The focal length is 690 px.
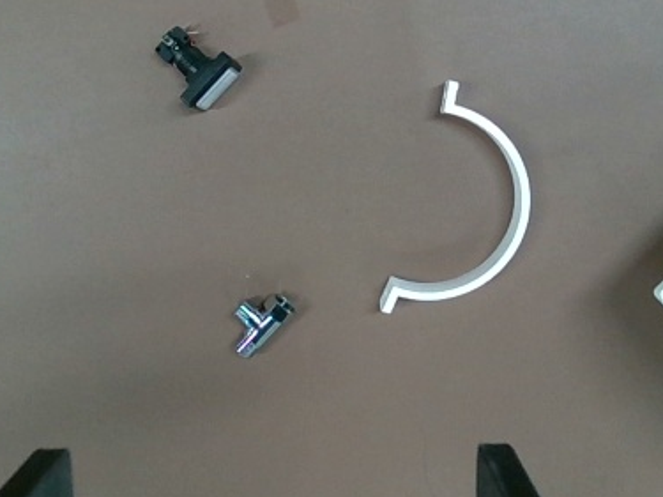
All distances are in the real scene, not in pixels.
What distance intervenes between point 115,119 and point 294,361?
0.252 meters

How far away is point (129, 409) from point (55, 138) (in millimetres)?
240

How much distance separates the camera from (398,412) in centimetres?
59.9

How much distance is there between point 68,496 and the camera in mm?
153

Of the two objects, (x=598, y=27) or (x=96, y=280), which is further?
(x=96, y=280)

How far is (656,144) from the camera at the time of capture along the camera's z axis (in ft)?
1.818

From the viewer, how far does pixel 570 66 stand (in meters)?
0.543

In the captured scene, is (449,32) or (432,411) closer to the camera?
(449,32)

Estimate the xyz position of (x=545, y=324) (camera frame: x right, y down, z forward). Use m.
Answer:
(0.180, 0.063, 0.583)

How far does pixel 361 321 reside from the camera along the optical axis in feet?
1.917

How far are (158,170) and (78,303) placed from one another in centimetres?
13.4

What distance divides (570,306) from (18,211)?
470mm

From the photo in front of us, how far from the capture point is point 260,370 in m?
0.594

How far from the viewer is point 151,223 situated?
571 millimetres

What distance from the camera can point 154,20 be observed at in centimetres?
53.9

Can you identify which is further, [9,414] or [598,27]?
[9,414]

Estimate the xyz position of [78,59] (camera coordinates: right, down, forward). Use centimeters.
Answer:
(-20.6, -15.5, 54.6)

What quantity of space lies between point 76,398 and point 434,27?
1.431 ft

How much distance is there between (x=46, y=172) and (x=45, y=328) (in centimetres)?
13.4

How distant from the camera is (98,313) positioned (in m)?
0.586

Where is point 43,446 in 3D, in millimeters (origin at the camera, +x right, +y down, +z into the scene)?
(-254, 174, 609)
